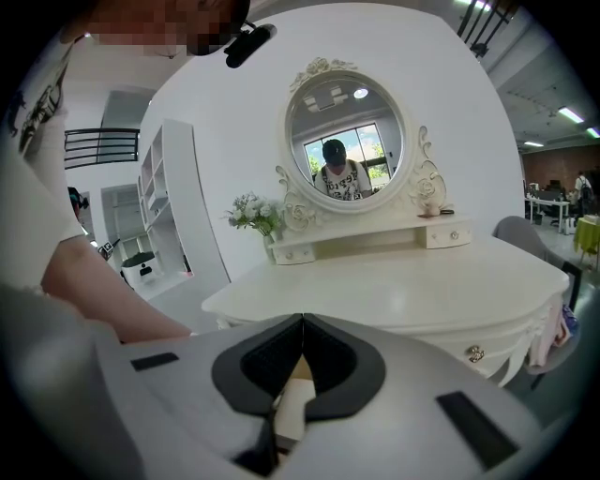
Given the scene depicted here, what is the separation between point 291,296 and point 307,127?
62.9 cm

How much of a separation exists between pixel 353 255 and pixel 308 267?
161 mm

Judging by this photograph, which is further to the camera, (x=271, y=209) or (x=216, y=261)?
(x=216, y=261)

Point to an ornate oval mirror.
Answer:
[345,140]

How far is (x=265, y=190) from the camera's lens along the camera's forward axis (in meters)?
0.64

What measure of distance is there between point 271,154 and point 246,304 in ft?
1.98

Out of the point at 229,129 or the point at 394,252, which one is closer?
the point at 394,252

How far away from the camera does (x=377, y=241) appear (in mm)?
498

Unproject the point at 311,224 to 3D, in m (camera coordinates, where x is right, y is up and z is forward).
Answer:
(0.040, 0.073, 0.575)

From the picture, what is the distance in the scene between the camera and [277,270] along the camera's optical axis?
0.52 m

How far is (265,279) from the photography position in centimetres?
46.2

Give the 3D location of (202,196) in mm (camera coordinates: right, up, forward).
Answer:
(-706, 325, 855)

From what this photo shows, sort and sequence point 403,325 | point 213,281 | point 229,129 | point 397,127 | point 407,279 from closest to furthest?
point 403,325
point 407,279
point 397,127
point 229,129
point 213,281

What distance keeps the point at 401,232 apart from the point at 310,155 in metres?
0.46

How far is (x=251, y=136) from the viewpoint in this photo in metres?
0.58

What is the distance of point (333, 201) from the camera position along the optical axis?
518mm

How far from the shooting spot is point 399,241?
0.46m

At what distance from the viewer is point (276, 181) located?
0.60 m

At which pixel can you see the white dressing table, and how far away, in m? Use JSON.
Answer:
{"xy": [393, 281], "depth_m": 0.274}
